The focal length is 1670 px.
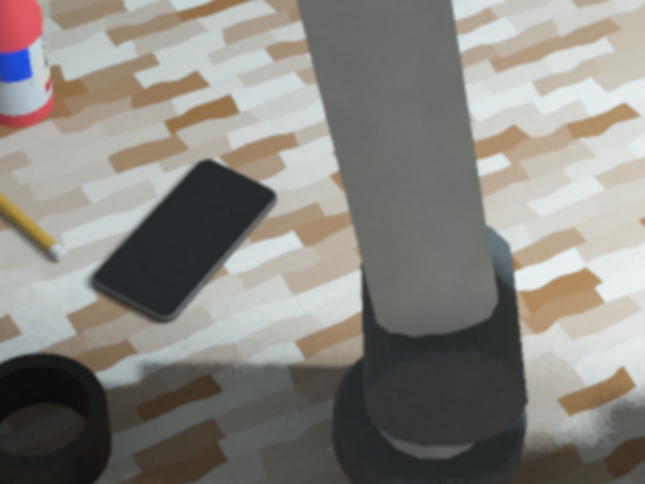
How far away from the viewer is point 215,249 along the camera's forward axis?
4.356 ft

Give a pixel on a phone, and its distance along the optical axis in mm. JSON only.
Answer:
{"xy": [184, 240], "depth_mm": 1333}

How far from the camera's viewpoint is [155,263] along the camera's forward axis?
1317 millimetres

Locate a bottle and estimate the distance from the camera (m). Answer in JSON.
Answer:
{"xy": [10, 48], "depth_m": 1.348}

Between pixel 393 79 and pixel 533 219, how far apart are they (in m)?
0.503

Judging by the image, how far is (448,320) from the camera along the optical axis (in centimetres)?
105.5

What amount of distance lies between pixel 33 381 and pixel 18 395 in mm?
17

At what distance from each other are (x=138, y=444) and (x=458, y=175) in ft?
1.238

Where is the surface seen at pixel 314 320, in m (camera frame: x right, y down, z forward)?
(-0.006, 0.061, 1.296)

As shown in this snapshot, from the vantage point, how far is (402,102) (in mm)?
903

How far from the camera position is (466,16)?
1.523 meters

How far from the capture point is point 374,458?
3.856 ft

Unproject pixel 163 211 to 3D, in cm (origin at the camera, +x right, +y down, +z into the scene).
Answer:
(-12.7, -2.4, 135.2)

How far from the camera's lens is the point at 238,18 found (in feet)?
4.959

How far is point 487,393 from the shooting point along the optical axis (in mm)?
1084
